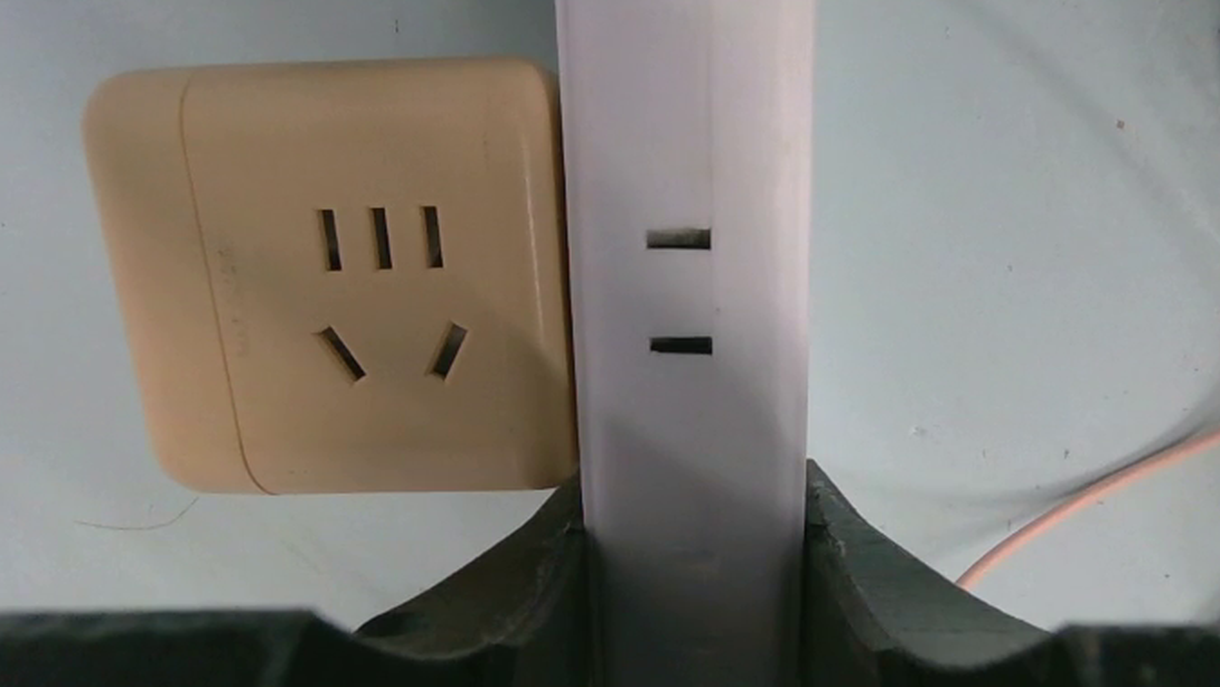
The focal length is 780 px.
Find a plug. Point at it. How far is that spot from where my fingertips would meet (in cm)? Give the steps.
Where the fingertips would meet: at (705, 482), depth ≈ 14.9 cm
Plug: at (328, 196), depth ≈ 9.1 cm
Forward = object depth - fingertip depth = 9.1 - 14.9 = -5.8 cm
Right of the fingertips ≈ -4.4 cm
Down from the fingertips ≈ -4.1 cm
Straight-line distance = sqrt(forward^2 + right^2 + down^2) = sqrt((-5.8)^2 + (-4.4)^2 + (-4.1)^2) = 8.4 cm
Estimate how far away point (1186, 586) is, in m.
0.172
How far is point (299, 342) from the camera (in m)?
0.096
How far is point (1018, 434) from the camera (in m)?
0.171
